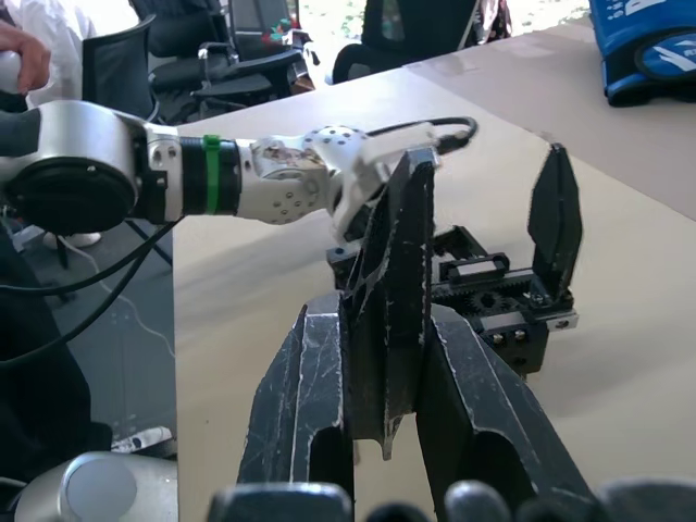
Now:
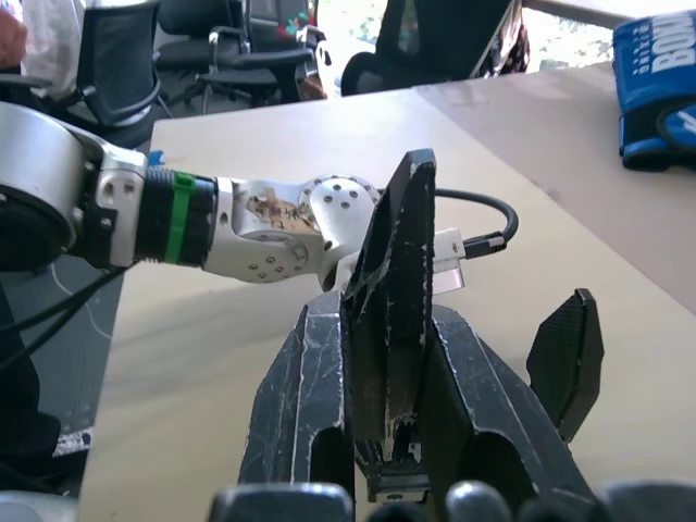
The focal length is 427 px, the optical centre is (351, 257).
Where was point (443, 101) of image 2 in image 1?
[433, 73]
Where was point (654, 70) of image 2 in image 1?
[627, 13]
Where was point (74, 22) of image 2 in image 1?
[73, 55]
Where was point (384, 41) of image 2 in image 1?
[368, 33]
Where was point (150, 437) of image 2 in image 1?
[223, 366]
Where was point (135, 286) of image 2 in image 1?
[183, 259]
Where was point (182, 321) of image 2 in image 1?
[230, 279]
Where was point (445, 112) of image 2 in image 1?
[437, 82]
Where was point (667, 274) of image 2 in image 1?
[656, 186]
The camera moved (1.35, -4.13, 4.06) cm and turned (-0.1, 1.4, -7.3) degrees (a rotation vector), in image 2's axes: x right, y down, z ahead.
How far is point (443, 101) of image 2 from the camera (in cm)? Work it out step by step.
Match in image 1: (433, 73)
Lens distortion: small
With the camera's turn undone = (433, 73) rotated by (0.1, -1.4, 7.3) degrees = (445, 84)
Disparity in y = 84 - 101 = -17 px
Pixels from centre = 84 - 257 = -173 px
Depth = (focal length · move down - pixels from centre · move ahead) / disparity = (427 · (-4.13) - (-173) · 4.06) / (-17) = (-1763.51 - (-702.38)) / (-17) = -1061.13 / (-17) = 62.4 cm
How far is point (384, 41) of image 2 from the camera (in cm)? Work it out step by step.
Match in image 1: (368, 33)
Lens distortion: small
With the camera's turn undone = (368, 33) rotated by (0.1, -1.4, 7.3) degrees = (386, 36)
Disparity in y = 36 - 41 = -5 px, too small to triangulate
Depth by eye ≈ 131.1 cm
